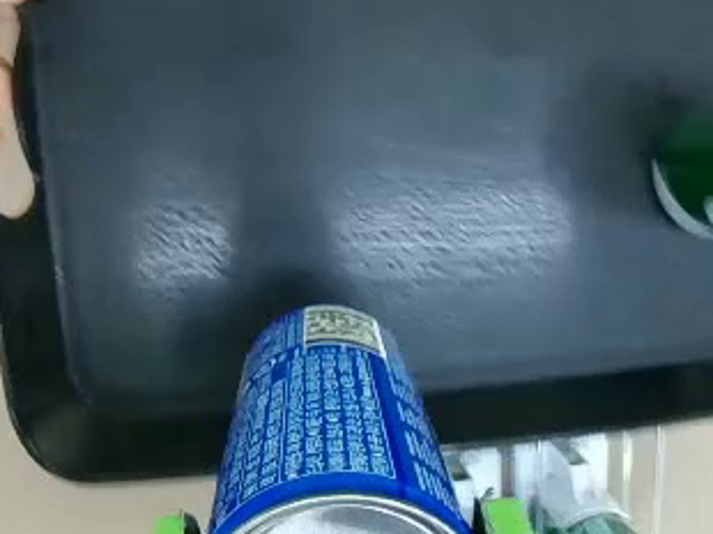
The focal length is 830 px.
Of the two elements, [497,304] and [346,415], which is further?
[497,304]

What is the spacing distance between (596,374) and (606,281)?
38mm

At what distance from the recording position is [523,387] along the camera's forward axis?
0.329 m

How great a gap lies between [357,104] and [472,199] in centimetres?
5.7

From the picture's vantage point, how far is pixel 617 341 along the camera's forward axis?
1.099ft

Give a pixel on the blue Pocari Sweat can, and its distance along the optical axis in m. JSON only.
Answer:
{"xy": [327, 519], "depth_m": 0.125}

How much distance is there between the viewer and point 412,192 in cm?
31.8

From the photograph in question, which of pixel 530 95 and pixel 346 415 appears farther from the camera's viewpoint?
pixel 530 95

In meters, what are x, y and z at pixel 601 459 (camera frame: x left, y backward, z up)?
(-0.168, -0.539, -0.127)

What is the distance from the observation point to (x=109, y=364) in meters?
0.317

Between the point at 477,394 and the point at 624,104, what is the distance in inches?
5.16

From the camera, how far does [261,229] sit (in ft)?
1.031

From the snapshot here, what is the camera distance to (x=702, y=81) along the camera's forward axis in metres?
0.324

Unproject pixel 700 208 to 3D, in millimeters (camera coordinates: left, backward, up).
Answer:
(-129, -294, 23)

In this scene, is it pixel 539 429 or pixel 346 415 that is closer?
pixel 346 415

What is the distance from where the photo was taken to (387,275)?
1.052ft

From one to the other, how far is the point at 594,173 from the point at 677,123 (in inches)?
1.69

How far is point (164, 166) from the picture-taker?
12.14 inches
